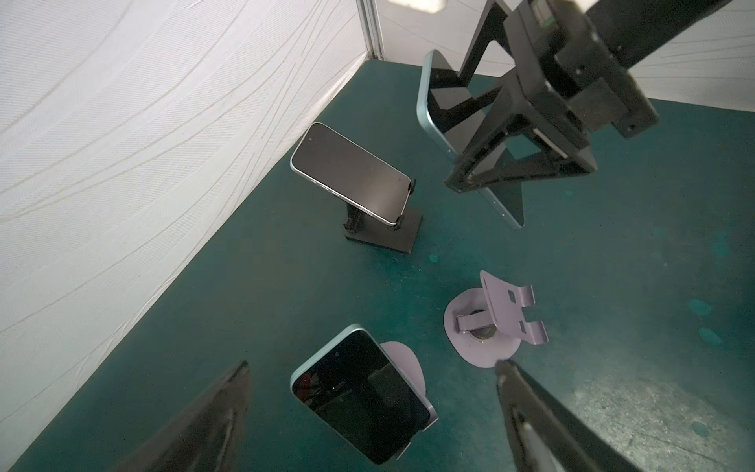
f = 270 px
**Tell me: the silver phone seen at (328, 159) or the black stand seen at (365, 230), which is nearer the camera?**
the silver phone

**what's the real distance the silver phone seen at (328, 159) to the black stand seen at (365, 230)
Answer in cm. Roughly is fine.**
14 centimeters

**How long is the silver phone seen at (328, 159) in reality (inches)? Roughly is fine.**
6 inches

